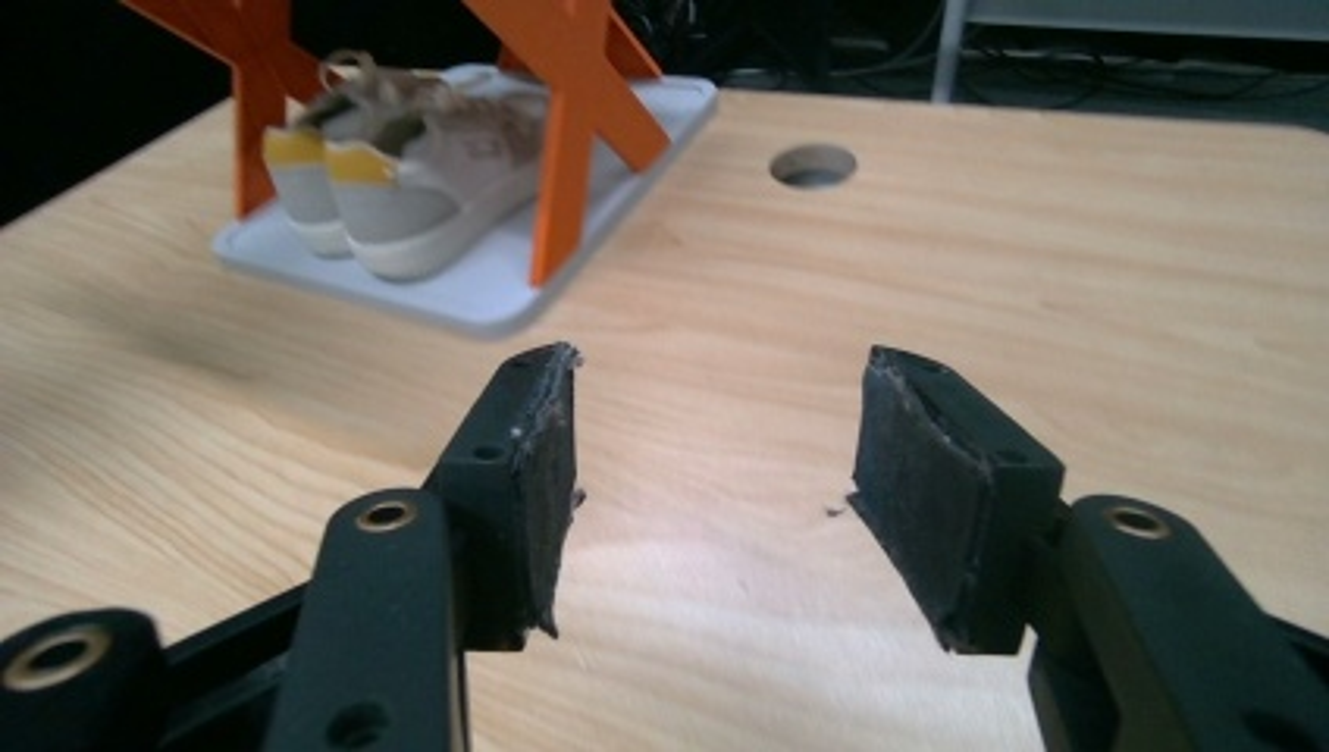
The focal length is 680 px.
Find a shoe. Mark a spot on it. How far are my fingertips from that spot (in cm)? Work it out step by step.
Where the fingertips would meet: pixel (717, 415), depth ≈ 11.2 cm
Shoe: pixel (440, 177), depth ≈ 33.6 cm
Forward = object depth - fingertip depth = 33.6 - 11.2 = 22.4 cm
Right of the fingertips ≈ -11.9 cm
Down from the fingertips ≈ -10.5 cm
Distance = √(forward² + right² + down²) = √(22.4² + (-11.9)² + (-10.5)²) = 27.5 cm
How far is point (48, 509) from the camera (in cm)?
29.5
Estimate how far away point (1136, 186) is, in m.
0.337
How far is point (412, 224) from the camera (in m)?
0.335
